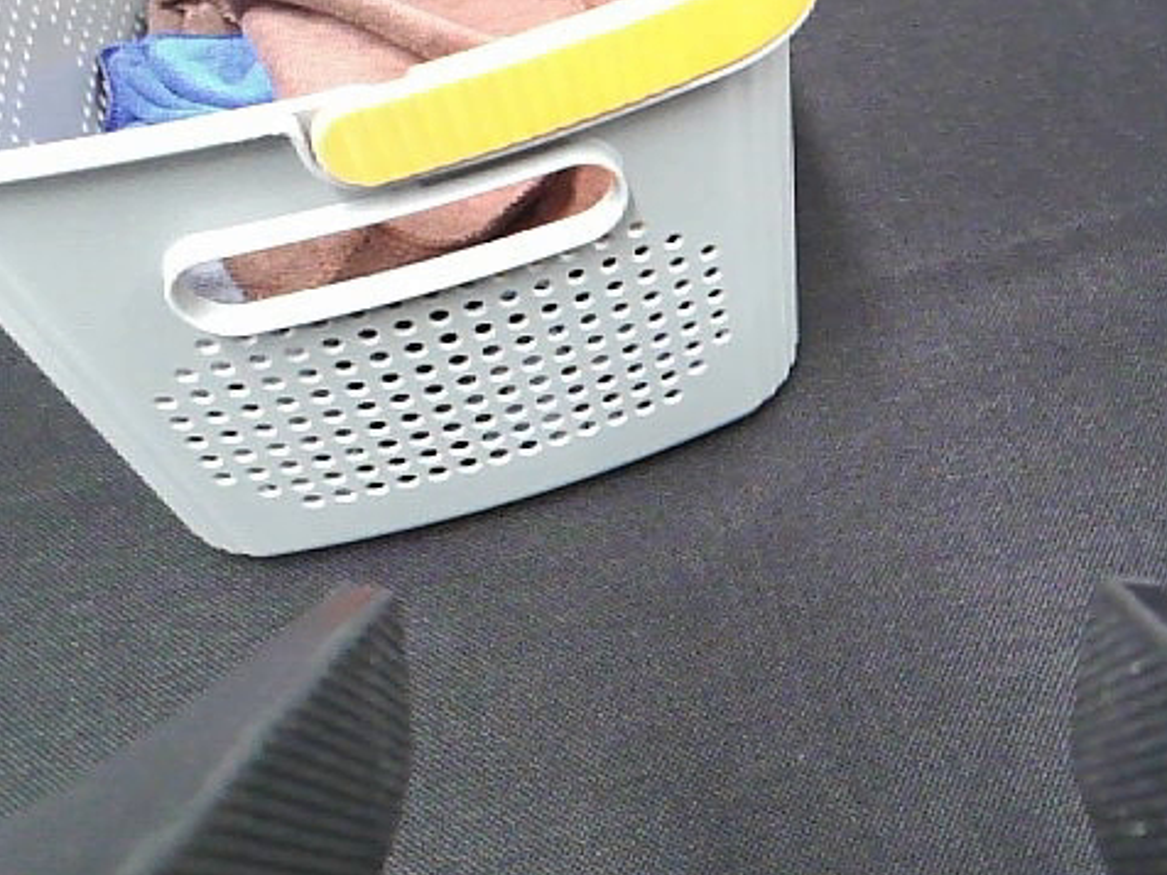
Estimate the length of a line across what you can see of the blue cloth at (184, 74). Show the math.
Actual span ≈ 6.7 cm
Opposite edges: (98, 87), (263, 64)
Span in pixels = √((263 − 98)² + (87 − 64)²) = 167 px
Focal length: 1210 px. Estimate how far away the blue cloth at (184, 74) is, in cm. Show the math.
Depth = focal length × actual span / span in pixels = 1210 × 6.7 / 167 = 48.5 cm
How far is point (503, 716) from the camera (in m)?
0.380
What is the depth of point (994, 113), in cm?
54.4
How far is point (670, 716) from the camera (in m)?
0.375
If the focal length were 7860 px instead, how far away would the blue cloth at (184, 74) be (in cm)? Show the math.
Depth = focal length × actual span / span in pixels = 7860 × 6.7 / 167 = 315.3 cm
